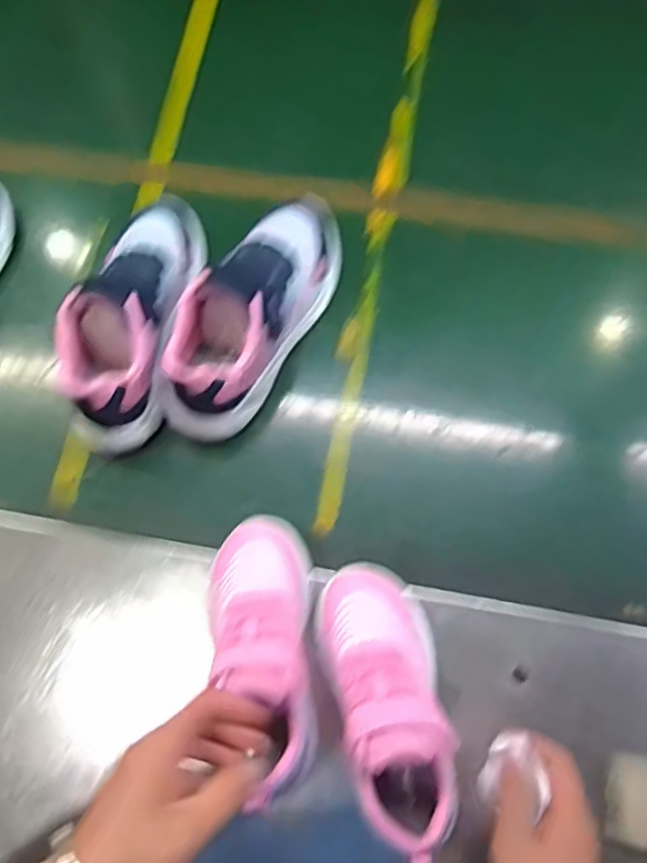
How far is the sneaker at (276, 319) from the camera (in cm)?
59.2
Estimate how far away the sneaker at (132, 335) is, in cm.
59.2
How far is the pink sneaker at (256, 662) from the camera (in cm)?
48.2
